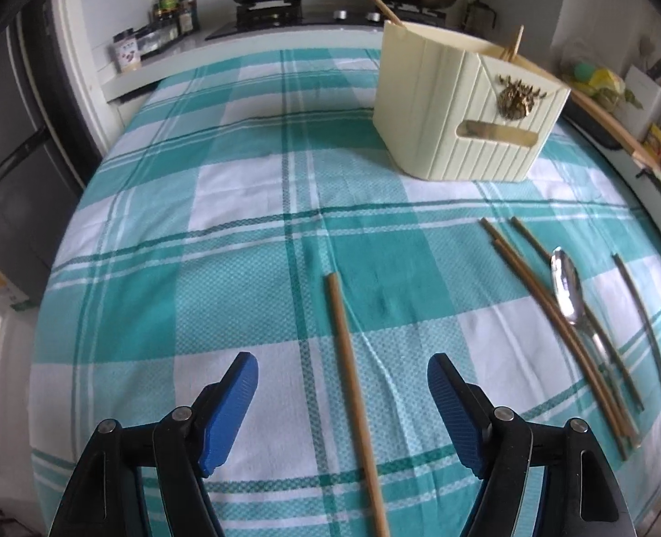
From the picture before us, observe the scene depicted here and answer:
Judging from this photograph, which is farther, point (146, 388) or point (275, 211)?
point (275, 211)

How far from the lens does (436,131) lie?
0.190 m

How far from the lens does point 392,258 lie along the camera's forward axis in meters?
0.186

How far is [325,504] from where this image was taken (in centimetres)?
10.4

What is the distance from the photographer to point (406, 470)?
0.114 meters

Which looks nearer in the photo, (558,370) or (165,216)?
(558,370)

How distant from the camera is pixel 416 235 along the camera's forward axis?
198 mm

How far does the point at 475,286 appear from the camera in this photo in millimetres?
175

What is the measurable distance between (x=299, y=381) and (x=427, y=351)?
0.245 feet

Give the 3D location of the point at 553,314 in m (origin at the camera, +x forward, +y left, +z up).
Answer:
(0.158, -0.165, -0.032)

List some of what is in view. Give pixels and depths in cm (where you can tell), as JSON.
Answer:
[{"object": "fridge", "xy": [14, 141]}, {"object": "metal spoon", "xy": [567, 287], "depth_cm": 15.7}, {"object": "cream utensil holder", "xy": [461, 117], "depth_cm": 17.7}, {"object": "lone wooden chopstick", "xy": [353, 392], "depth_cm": 13.8}]

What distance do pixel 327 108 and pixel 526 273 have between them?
0.923 feet

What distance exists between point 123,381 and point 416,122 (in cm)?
28.0

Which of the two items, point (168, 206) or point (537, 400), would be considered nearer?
point (537, 400)

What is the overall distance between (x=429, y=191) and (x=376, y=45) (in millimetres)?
495

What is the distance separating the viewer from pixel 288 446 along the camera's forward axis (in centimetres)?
12.2

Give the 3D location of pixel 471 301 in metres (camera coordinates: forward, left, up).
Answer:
(0.169, -0.093, -0.021)

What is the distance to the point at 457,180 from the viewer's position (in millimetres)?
236
